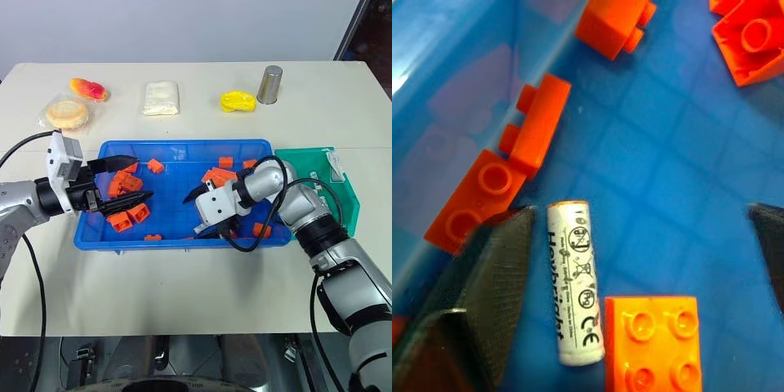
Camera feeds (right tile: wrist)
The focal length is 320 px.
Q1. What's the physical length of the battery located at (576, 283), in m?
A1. 0.049

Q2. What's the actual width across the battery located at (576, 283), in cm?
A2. 1.3

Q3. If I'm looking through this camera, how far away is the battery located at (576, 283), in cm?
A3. 9.6

